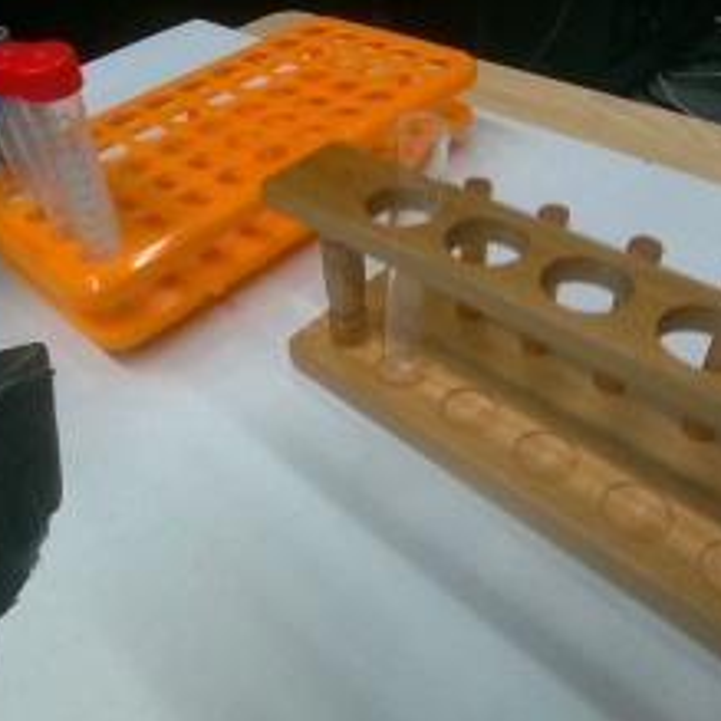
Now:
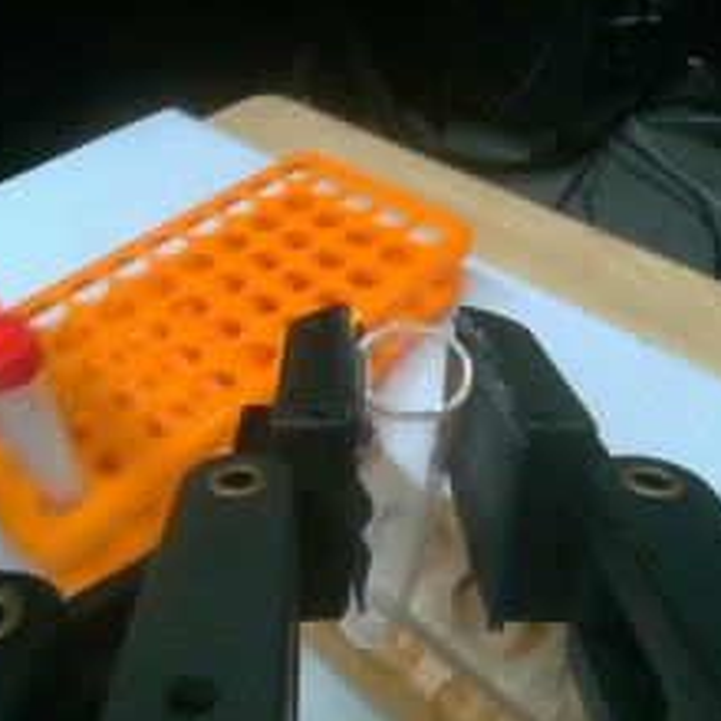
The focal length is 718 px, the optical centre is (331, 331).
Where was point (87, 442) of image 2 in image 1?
[131, 210]
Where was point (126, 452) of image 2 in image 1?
[160, 221]
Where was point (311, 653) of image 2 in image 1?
[331, 391]
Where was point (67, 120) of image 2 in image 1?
hidden
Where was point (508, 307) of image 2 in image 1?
[516, 141]
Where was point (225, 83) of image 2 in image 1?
hidden
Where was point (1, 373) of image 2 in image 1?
[44, 81]
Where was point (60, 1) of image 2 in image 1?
out of view
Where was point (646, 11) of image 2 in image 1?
out of view
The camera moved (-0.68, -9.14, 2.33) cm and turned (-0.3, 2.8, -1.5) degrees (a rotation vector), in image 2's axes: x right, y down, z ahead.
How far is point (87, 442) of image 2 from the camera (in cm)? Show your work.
Same point in image 1: (131, 210)
Lens distortion: small
With the camera's turn undone = (131, 210) rotated by (0.3, -2.8, 1.5) degrees = (96, 199)
Parallax in y = 199 - 442 = -243 px
Pixels from centre = 199 - 331 = -132 px
Depth = (focal length × move down - pixels from centre × move ahead) / parallax = (718 × (-9.14) - (-132) × 2.33) / (-243) = (-6562.52 - (-307.56)) / (-243) = -6254.96 / (-243) = 25.7 cm
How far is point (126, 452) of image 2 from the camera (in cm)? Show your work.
Same point in image 1: (160, 221)
Lens distortion: small
With the camera's turn undone = (160, 221) rotated by (0.3, -2.8, 1.5) degrees = (125, 211)
Parallax in y = 211 - 452 = -241 px
Pixels from centre = 211 - 331 = -120 px
Depth = (focal length × move down - pixels from centre × move ahead) / parallax = (718 × (-9.14) - (-120) × 2.33) / (-241) = (-6562.52 - (-279.6)) / (-241) = -6282.92 / (-241) = 26.1 cm
